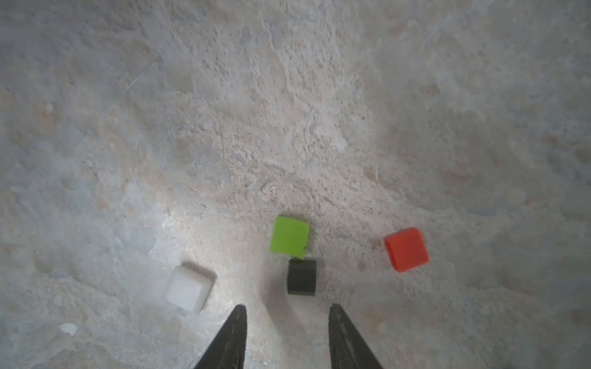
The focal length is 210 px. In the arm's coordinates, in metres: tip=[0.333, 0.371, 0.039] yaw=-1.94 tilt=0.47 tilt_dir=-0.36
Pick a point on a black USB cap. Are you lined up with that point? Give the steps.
Black USB cap: pixel (301, 276)
Spot straight below the gripper: (288, 294)
Offset right in the picture ≈ 0.006 m
Offset up in the picture ≈ 0.012 m
Picture right, in the arm's axes = (cos(yaw), sin(yaw)) = (cos(-1.94), sin(-1.94)) = (-0.361, -0.933)
Picture up, in the arm's axes = (-sin(yaw), cos(yaw)) = (0.933, -0.361)
Move = offset right * picture right + offset up * picture up = 0.006 * (-0.361, -0.933) + 0.012 * (0.933, -0.361) = (0.009, -0.010) m
Target = tip + move = (0.333, 0.371) + (0.009, -0.010) = (0.342, 0.361) m
Distance to move = sqrt(0.009^2 + (-0.010)^2) = 0.013 m
Lined up (within 0.02 m)? 0.013 < 0.02, so yes
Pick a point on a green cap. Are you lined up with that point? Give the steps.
Green cap: pixel (290, 237)
Spot straight below the gripper: (288, 294)
Offset right in the picture ≈ 0.001 m
Offset up in the picture ≈ 0.031 m
Picture right, in the arm's axes = (cos(yaw), sin(yaw)) = (cos(-1.94), sin(-1.94)) = (-0.361, -0.933)
Picture up, in the arm's axes = (-sin(yaw), cos(yaw)) = (0.933, -0.361)
Move = offset right * picture right + offset up * picture up = 0.001 * (-0.361, -0.933) + 0.031 * (0.933, -0.361) = (0.029, -0.012) m
Target = tip + move = (0.333, 0.371) + (0.029, -0.012) = (0.362, 0.359) m
Distance to move = sqrt(0.029^2 + (-0.012)^2) = 0.031 m
Lined up (within 0.02 m)? 0.031 >= 0.02, so no
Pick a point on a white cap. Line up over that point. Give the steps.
White cap: pixel (188, 292)
Spot straight below the gripper: (288, 294)
Offset right in the picture ≈ -0.055 m
Offset up in the picture ≈ 0.001 m
Picture right, in the arm's axes = (cos(yaw), sin(yaw)) = (cos(-1.94), sin(-1.94)) = (-0.361, -0.933)
Picture up, in the arm's axes = (-sin(yaw), cos(yaw)) = (0.933, -0.361)
Move = offset right * picture right + offset up * picture up = -0.055 * (-0.361, -0.933) + 0.001 * (0.933, -0.361) = (0.021, 0.051) m
Target = tip + move = (0.333, 0.371) + (0.021, 0.051) = (0.354, 0.422) m
Distance to move = sqrt(0.021^2 + 0.051^2) = 0.055 m
Lined up before moving (within 0.02 m)? 0.055 >= 0.02, so no
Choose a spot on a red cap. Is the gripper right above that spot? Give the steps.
Red cap: pixel (406, 248)
Spot straight below the gripper: (288, 294)
Offset right in the picture ≈ 0.059 m
Offset up in the picture ≈ 0.026 m
Picture right, in the arm's axes = (cos(yaw), sin(yaw)) = (cos(-1.94), sin(-1.94)) = (-0.361, -0.933)
Picture up, in the arm's axes = (-sin(yaw), cos(yaw)) = (0.933, -0.361)
Move = offset right * picture right + offset up * picture up = 0.059 * (-0.361, -0.933) + 0.026 * (0.933, -0.361) = (0.003, -0.064) m
Target = tip + move = (0.333, 0.371) + (0.003, -0.064) = (0.336, 0.307) m
Distance to move = sqrt(0.003^2 + (-0.064)^2) = 0.064 m
Lined up (within 0.02 m)? 0.064 >= 0.02, so no
